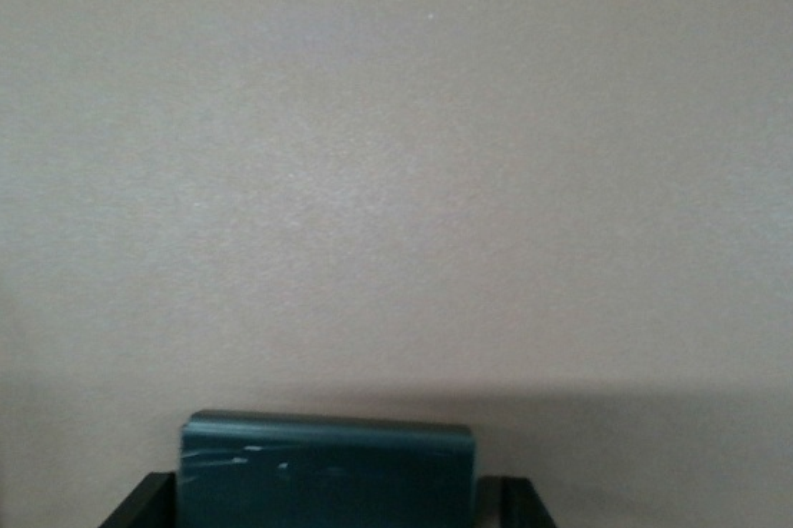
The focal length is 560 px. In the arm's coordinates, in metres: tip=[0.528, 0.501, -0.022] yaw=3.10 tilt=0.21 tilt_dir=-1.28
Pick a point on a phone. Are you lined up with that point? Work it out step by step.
Phone: pixel (327, 515)
Going straight down, the gripper lands at: (345, 489)
Offset right in the picture ≈ 0.000 m
Offset up in the picture ≈ 0.003 m
Picture right, in the arm's axes = (cos(yaw), sin(yaw)) = (cos(3.10), sin(3.10)) = (-0.999, 0.042)
Picture up, in the arm's axes = (-sin(yaw), cos(yaw)) = (-0.042, -0.999)
Move = offset right * picture right + offset up * picture up = 0.000 * (-0.999, 0.042) + 0.003 * (-0.042, -0.999) = (0.000, -0.003) m
Goal = tip + move = (0.528, 0.501) + (0.000, -0.003) = (0.528, 0.498) m
Distance to move = sqrt(0.000^2 + (-0.003)^2) = 0.003 m
Lined up (within 0.02 m)? 0.003 < 0.02, so yes
